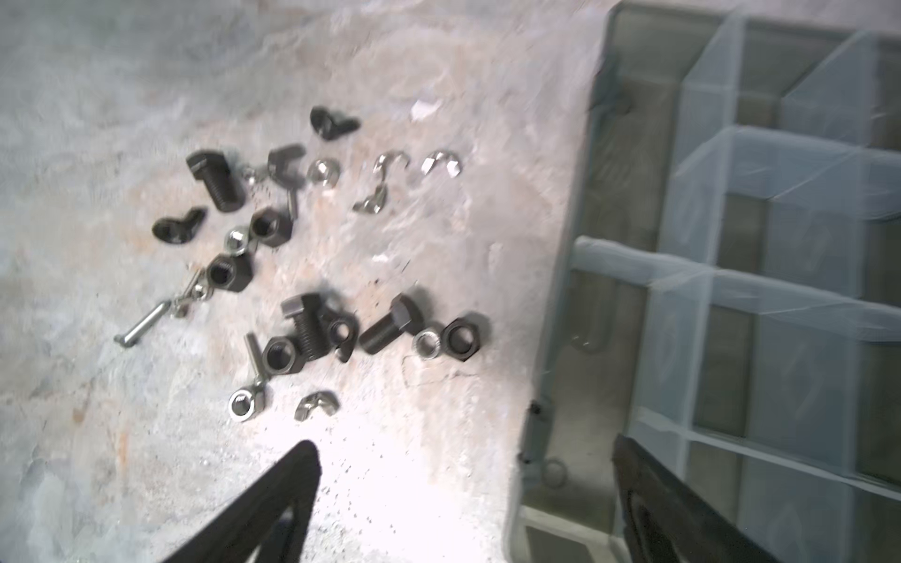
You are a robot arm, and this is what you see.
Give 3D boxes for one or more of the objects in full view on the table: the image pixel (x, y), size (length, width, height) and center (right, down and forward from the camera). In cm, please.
1. black hex bolt: [303, 309], [4.0, 2.5, 1.5], [-9.4, 2.8, 21.5] cm

